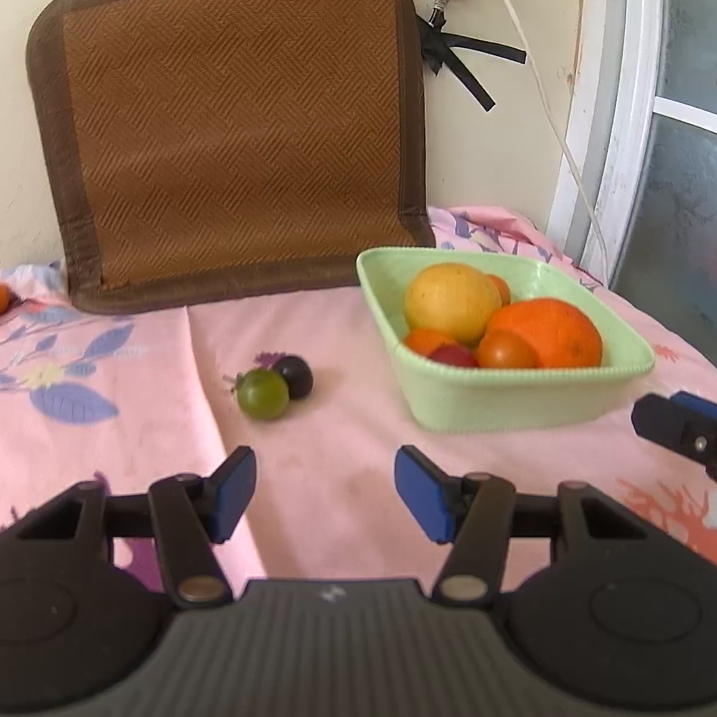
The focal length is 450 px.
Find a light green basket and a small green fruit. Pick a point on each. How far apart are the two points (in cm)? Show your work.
Light green basket: at (524, 399), depth ≈ 21.3 cm
Small green fruit: at (263, 394), depth ≈ 23.0 cm
Difference across the image ≈ 13.5 cm
Depth difference = 23.0 − 21.3 = 1.7 cm
Distance = √(difference across the image² + depth difference²) = √(13.5² + 1.7²) = 13.6 cm
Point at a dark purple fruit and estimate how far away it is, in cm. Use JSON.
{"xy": [295, 375], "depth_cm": 25.0}
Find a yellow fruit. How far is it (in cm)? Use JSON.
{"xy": [451, 301], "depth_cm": 26.0}
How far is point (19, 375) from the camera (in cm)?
25.5
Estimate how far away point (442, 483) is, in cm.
10.8
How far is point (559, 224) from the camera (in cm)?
58.1
